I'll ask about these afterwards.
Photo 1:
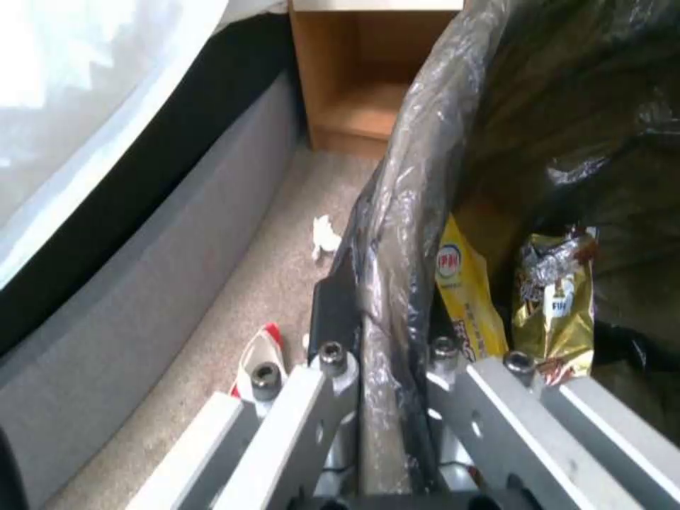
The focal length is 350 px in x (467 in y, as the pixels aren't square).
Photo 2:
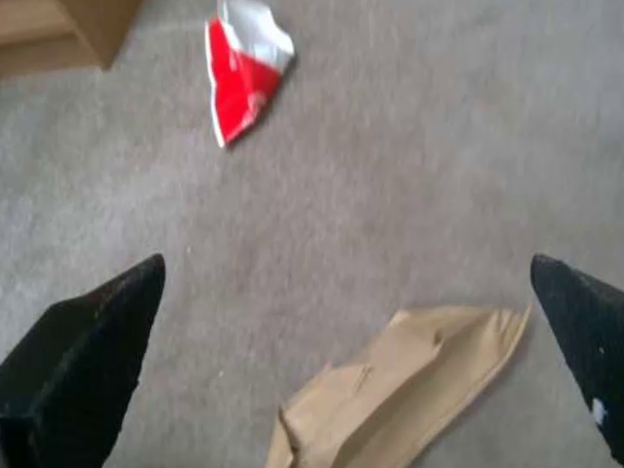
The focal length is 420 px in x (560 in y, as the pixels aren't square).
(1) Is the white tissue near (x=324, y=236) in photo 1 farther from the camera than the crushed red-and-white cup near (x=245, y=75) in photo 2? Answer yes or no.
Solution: Yes
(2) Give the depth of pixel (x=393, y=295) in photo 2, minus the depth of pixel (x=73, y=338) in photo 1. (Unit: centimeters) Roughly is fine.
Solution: -18
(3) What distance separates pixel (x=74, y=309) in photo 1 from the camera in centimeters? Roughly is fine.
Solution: 52
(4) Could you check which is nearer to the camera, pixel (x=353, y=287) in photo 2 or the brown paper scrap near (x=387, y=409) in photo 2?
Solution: brown paper scrap near (x=387, y=409) in photo 2
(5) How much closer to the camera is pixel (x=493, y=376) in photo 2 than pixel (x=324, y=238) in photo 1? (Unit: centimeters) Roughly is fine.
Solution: 49
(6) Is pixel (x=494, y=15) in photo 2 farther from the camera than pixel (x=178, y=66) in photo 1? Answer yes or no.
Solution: No
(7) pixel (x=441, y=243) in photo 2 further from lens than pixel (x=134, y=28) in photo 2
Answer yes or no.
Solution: No
